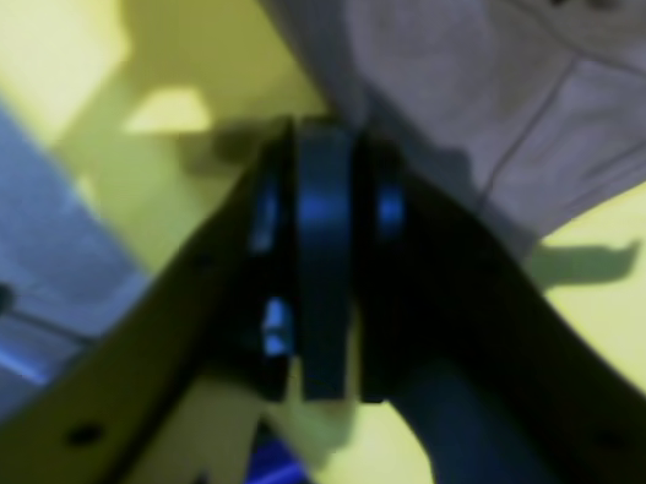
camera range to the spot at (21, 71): 0.116 m
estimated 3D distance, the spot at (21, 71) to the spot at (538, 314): 0.094 m
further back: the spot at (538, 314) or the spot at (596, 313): the spot at (596, 313)
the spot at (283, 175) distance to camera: 0.097 m
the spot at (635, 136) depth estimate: 0.133 m
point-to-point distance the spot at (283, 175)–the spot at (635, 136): 0.078 m
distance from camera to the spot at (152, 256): 0.146 m
